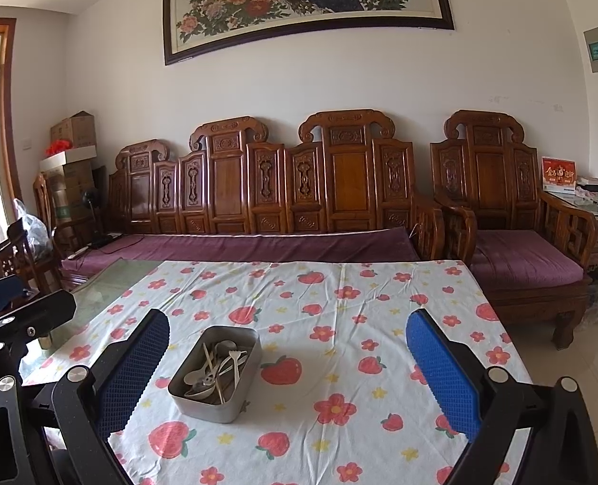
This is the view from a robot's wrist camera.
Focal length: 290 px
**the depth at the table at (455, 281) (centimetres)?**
75.4

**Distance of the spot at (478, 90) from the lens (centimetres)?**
125.6

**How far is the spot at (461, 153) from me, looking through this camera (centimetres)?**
135.5

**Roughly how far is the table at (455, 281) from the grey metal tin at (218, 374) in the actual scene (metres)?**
0.667

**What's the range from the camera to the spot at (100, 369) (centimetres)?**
7.2

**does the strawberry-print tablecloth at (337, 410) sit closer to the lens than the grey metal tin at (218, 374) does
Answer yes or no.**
Yes.

